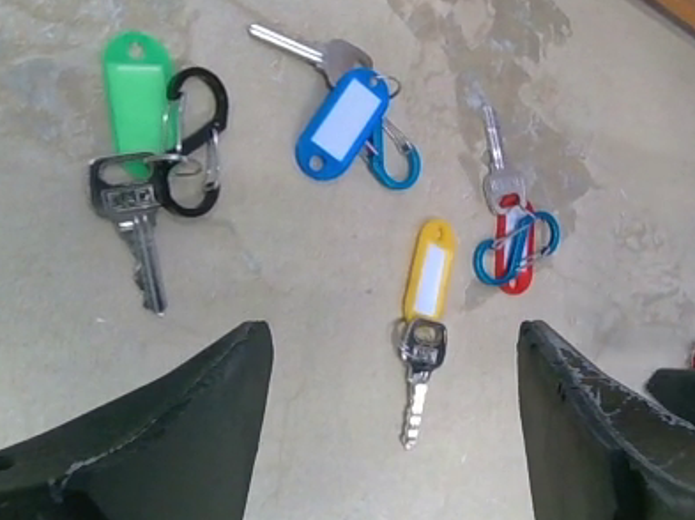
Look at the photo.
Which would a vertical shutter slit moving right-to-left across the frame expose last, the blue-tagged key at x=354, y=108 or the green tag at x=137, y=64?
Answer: the green tag
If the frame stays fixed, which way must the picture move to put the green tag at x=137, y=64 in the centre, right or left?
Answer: right
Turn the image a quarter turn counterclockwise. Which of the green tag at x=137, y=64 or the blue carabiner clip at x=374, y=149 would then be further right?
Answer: the blue carabiner clip
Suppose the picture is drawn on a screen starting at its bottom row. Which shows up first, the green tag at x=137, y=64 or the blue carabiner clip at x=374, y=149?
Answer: the blue carabiner clip
